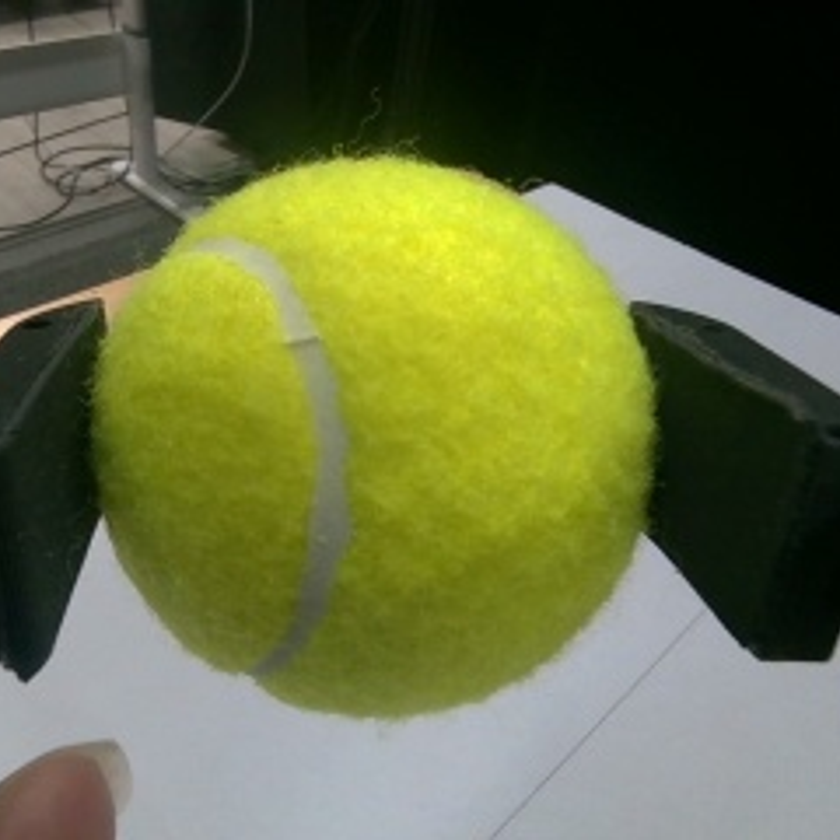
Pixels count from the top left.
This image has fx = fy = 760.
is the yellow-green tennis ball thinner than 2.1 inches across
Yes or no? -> no
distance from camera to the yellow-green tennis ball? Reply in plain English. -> The yellow-green tennis ball lies at roughly 3.2 inches from the camera.
